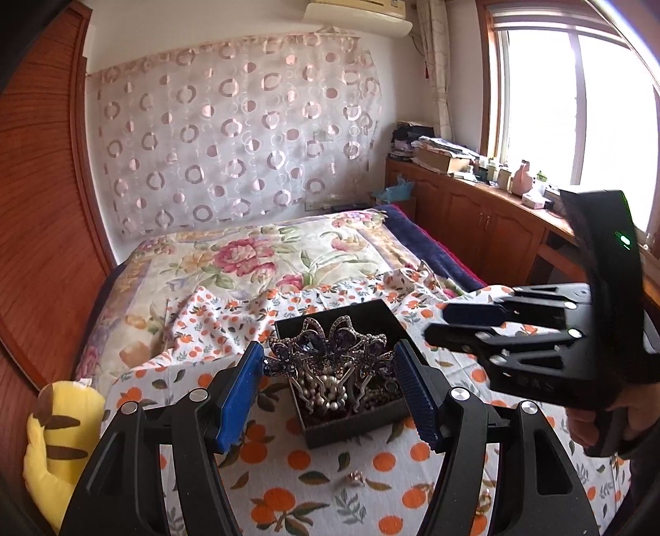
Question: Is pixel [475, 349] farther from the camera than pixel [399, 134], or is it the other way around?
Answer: pixel [399, 134]

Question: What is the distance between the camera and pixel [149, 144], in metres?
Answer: 1.31

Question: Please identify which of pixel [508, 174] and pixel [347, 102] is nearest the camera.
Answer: pixel [508, 174]

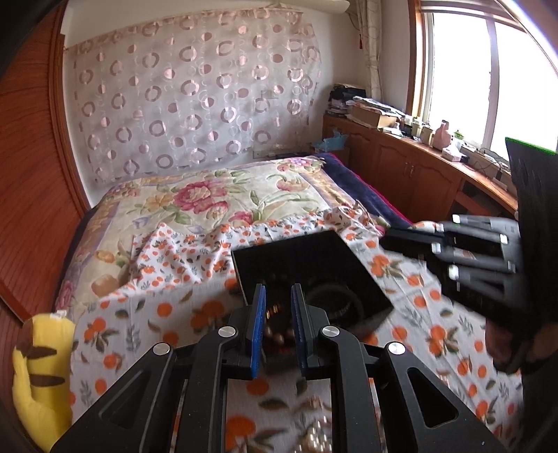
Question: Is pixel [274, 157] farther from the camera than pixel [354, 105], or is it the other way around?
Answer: pixel [274, 157]

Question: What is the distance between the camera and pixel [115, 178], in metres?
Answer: 1.52

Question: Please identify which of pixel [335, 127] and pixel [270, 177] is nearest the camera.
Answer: pixel [270, 177]

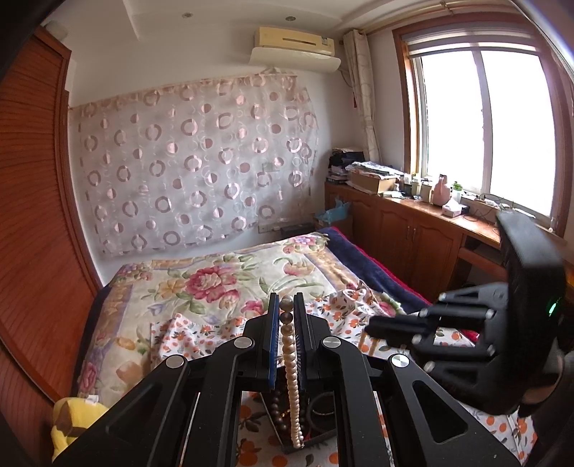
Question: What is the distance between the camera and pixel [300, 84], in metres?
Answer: 1.73

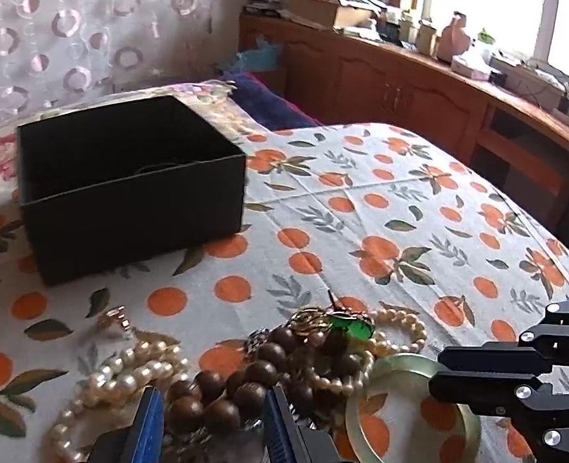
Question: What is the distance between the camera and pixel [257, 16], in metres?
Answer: 1.97

